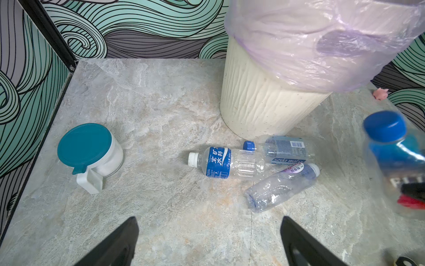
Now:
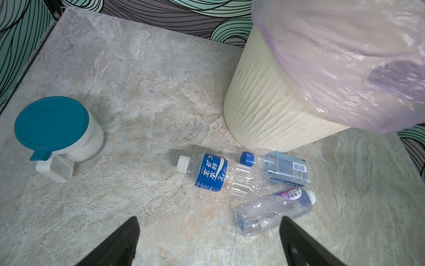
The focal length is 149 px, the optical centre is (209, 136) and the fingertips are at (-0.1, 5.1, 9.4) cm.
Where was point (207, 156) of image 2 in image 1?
[213, 147]
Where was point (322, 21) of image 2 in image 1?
[271, 19]
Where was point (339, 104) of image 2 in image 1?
[302, 74]
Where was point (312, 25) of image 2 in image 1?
[266, 23]
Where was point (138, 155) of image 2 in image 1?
[154, 163]
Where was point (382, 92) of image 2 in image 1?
[328, 56]
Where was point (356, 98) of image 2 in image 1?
[312, 66]
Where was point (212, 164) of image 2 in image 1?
[217, 152]
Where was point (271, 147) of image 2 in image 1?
[268, 132]
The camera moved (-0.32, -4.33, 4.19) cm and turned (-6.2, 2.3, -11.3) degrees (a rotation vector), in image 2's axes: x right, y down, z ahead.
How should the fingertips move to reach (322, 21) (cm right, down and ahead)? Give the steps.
In image 1: (271, 19)
Lens distortion: small
With the camera's turn undone = (271, 19) rotated by (6.2, -2.3, 11.3) degrees = (294, 9)
Parallax in x = 294 - 322 = -28 px
Pixels from centre = 294 - 209 = 85 px
Depth = (focal length * move right - pixels from centre * move ahead) / parallax = (149 * (-0.32) - 85 * 4.19) / (-28) = (-47.68 - 356.15) / (-28) = -403.83 / (-28) = 14.4 cm
Right of the camera: about 11.0 cm
Down from the camera: about -10.5 cm
From the fingertips = (right, down, depth) - fingertips = (11.0, -10.5, 14.4) - (-0.1, 5.1, 9.4) = (11.1, -15.6, 5.0) cm
Between the fingers? no
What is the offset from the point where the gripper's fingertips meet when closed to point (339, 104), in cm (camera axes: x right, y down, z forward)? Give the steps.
In image 1: (302, 74)
Lens distortion: small
With the camera's turn undone = (302, 74) rotated by (6.2, -2.3, 11.3) degrees = (310, 76)
Parallax in x = 310 - 339 = -29 px
Pixels from centre = 310 - 209 = 101 px
Depth = (focal length * move right - pixels from centre * move ahead) / parallax = (149 * (-0.32) - 101 * 4.19) / (-29) = (-47.68 - 423.19) / (-29) = -470.87 / (-29) = 16.2 cm
Right of the camera: about 14.2 cm
Down from the camera: about -3.3 cm
From the fingertips = (right, down, depth) - fingertips = (14.2, -3.3, 16.2) - (-0.1, 5.1, 9.4) = (14.3, -8.4, 6.8) cm
Between the fingers? no
